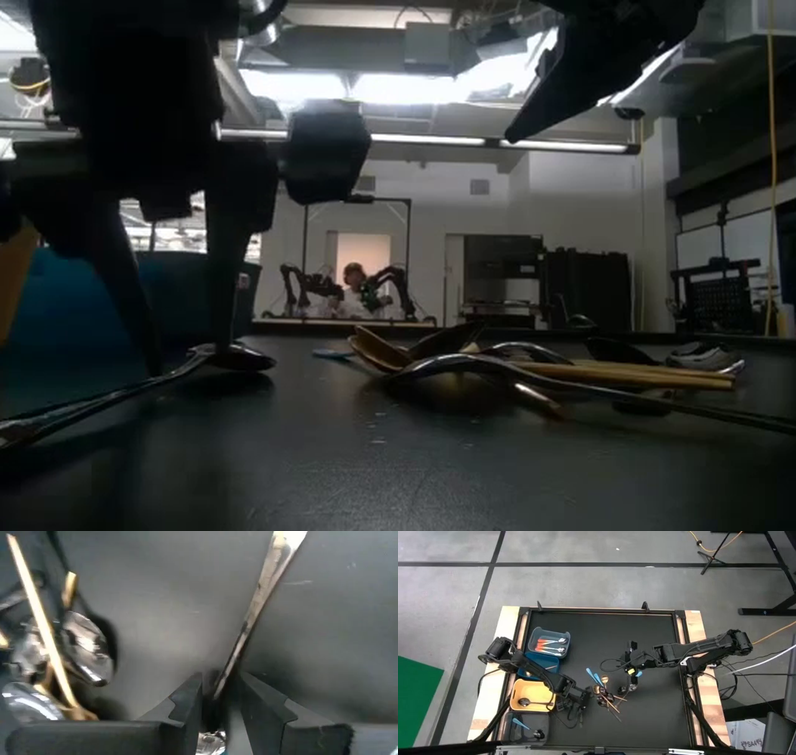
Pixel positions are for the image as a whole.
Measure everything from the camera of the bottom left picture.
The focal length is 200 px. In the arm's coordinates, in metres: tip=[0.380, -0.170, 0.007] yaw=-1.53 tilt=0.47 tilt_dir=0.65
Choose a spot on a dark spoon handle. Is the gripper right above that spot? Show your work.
Dark spoon handle: pixel (258, 599)
Going straight down, the gripper lands at: (222, 678)
Gap right in the image ~ 0.021 m
Gap up in the image ~ 0.044 m
Image right, in the arm's axes = (cos(yaw), sin(yaw)) = (cos(-1.53), sin(-1.53)) = (0.041, -0.999)
Image up, in the arm's axes = (-sin(yaw), cos(yaw)) = (0.999, 0.041)
Move = gap right * image right + gap up * image up = 0.021 * (0.041, -0.999) + 0.044 * (0.999, 0.041) = (0.045, -0.019) m
Target = tip + move = (0.380, -0.170) + (0.045, -0.019) = (0.425, -0.189) m
Length of the move = sqrt(0.045**2 + (-0.019)**2) = 0.049 m
Lined up (within 0.02 m)? 0.049 >= 0.02, so no
